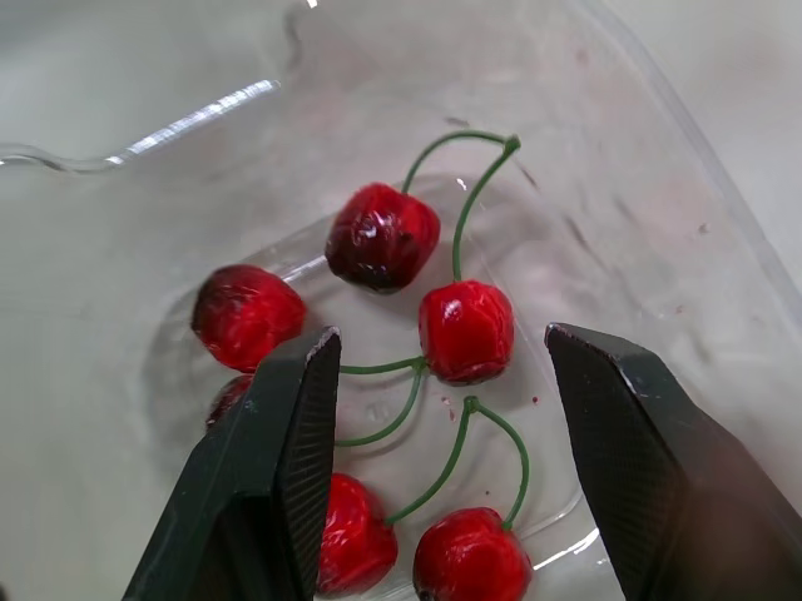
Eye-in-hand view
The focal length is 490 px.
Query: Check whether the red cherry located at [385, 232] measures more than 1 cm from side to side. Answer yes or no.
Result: yes
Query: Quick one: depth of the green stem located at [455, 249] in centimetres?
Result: 15.6
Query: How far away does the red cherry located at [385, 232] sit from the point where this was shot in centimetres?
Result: 13.9
